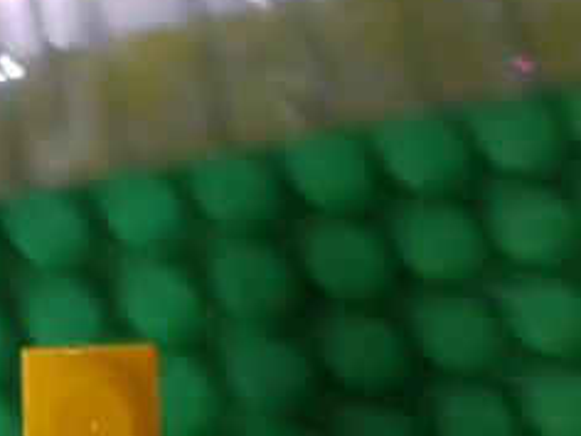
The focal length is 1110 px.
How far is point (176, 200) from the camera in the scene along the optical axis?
362 millimetres

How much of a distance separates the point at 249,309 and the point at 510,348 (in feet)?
0.294

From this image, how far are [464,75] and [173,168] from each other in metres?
0.139

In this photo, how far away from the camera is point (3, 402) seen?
13.74 inches

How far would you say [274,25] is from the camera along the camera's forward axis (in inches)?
17.28

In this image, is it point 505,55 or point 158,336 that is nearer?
point 158,336

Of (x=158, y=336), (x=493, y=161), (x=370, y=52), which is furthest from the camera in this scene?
(x=370, y=52)

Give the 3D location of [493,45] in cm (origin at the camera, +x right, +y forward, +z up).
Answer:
(7.7, 45.6, 6.7)

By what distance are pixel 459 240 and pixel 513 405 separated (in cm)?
5.9

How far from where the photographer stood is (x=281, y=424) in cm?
37.2

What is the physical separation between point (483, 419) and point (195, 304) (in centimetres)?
10.3

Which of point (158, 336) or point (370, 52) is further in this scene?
point (370, 52)

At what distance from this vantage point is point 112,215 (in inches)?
14.20

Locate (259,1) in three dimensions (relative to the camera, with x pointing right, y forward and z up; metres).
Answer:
(-0.012, 0.441, 0.084)

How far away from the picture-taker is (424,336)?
0.379 metres

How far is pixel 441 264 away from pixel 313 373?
55 millimetres

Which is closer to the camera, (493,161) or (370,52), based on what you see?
(493,161)

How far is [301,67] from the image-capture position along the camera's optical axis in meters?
0.440

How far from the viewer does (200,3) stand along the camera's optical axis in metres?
0.436

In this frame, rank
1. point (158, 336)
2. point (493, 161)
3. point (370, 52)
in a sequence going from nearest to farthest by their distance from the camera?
point (158, 336), point (493, 161), point (370, 52)

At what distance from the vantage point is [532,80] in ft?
1.503

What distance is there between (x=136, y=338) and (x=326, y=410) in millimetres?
68

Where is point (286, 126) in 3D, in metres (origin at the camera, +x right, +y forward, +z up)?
(-0.002, 0.437, 0.035)
